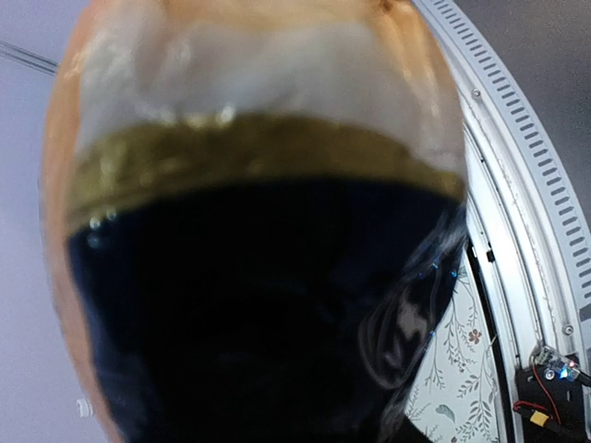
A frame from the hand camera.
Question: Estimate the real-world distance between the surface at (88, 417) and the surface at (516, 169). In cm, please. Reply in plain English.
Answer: The segment joining the surface at (88, 417) and the surface at (516, 169) has a length of 66.7 cm.

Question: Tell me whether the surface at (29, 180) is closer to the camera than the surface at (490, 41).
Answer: no

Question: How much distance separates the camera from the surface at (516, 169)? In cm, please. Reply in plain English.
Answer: The surface at (516, 169) lies at roughly 27.2 cm from the camera.

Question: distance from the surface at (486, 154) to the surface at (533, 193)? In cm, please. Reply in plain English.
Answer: The straight-line distance between the surface at (486, 154) and the surface at (533, 193) is 6.7 cm.

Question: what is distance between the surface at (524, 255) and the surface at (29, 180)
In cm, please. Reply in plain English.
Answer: The surface at (524, 255) and the surface at (29, 180) sit about 92.3 cm from each other.

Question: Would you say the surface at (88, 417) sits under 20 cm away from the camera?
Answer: no

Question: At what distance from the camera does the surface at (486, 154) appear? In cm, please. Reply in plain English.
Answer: The distance between the lens and the surface at (486, 154) is 29.3 cm.

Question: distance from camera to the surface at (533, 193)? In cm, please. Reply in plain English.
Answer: The depth at the surface at (533, 193) is 25.8 cm.

